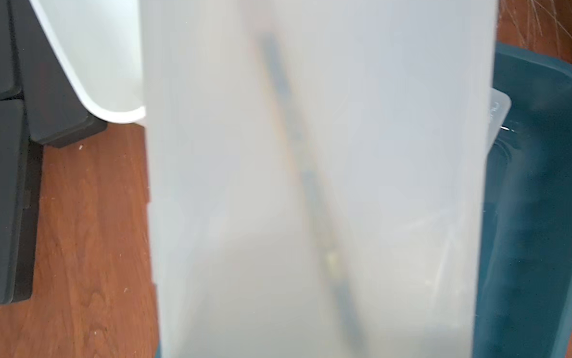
> What's the camera's distance to the point at <140, 183>?
Approx. 0.353 metres
> Measure the straight-line distance from the point at <341, 33> to the point at <541, 28>.
Approx. 0.317 metres
> Looking at this photo, what's the depth of the point at <41, 65>?
Approx. 0.379 metres
> Distance from camera to the point at <502, 147> minus distance to the point at <341, 33>: what is it?
Approx. 0.188 metres
> the depth at the point at <541, 28>?
Approx. 0.279 metres
> For this image, is the point at <537, 330> less than 0.11 metres away from the camera? Reply YES or NO.
NO
